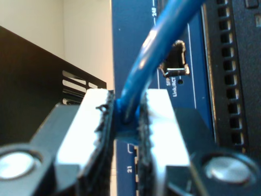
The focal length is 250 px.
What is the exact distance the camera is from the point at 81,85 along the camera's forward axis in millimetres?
474

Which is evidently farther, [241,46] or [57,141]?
[241,46]

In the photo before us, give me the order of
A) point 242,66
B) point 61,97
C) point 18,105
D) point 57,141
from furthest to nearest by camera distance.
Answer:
point 61,97 > point 18,105 > point 242,66 > point 57,141

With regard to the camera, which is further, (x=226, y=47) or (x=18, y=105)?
(x=18, y=105)

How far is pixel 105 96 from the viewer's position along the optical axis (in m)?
0.099

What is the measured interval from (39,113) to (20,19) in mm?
2527

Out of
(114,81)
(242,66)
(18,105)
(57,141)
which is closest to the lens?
(57,141)

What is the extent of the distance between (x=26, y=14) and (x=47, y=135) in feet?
9.483

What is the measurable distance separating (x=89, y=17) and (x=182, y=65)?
10.798 ft

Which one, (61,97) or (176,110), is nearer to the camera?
(176,110)

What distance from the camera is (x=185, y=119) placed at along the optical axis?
0.270 ft

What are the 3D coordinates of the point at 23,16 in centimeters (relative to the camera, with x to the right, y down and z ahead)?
(-111.9, -82.3, 254.5)

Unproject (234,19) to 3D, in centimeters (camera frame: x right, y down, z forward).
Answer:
(4.2, -3.2, 10.3)

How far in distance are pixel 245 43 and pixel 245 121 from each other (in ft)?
0.101

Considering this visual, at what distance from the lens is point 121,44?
4.97 inches

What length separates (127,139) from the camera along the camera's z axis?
10.5cm

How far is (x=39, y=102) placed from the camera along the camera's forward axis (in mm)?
324

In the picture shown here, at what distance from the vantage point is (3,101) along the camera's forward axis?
0.855ft

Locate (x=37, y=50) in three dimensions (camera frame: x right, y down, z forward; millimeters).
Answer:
(-127, -62, 330)

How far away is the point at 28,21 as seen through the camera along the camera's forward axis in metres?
2.624

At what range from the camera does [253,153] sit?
0.093 meters

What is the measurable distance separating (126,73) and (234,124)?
55 mm

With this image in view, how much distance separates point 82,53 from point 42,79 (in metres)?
2.875
